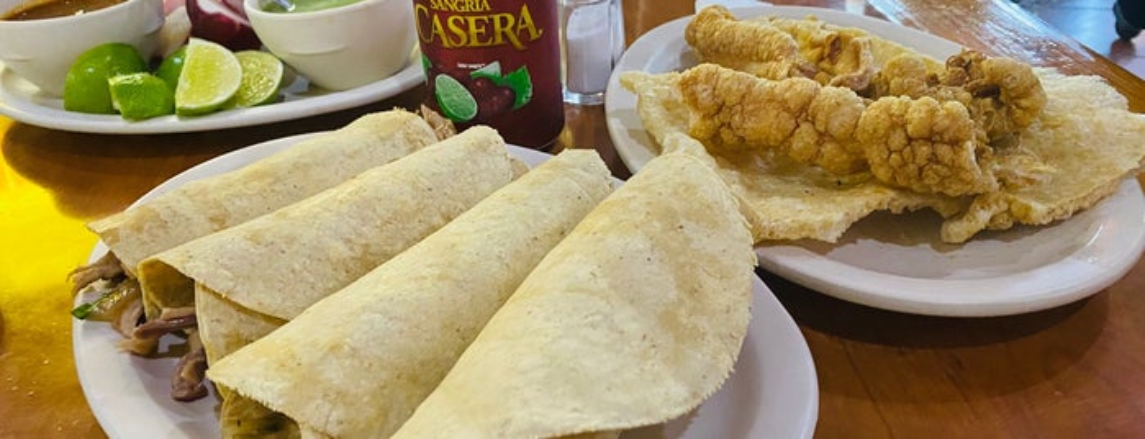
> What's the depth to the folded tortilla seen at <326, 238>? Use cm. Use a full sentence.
The distance from the camera to the folded tortilla seen at <326, 238> is 40.6 centimetres.
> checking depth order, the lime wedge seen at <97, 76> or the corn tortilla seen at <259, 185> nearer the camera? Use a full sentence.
Between the lime wedge seen at <97, 76> and the corn tortilla seen at <259, 185>, the one that comes first in depth is the corn tortilla.
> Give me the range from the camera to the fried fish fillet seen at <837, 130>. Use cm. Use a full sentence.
Measured from the camera, the fried fish fillet seen at <837, 130> is 46.8 centimetres away.
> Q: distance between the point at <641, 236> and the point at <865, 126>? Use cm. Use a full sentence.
The real-world distance between the point at <641, 236> and the point at <865, 126> is approximately 13.9 centimetres.
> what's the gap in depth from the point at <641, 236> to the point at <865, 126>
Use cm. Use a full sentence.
The point at <865, 126> is farther from the camera than the point at <641, 236> by 9.1 centimetres.
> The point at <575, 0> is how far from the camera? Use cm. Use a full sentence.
The point at <575, 0> appears at a camera distance of 61.5 centimetres.
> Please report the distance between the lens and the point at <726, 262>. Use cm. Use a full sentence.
In this image, the depth of the point at <726, 262> is roughly 37.2 centimetres.
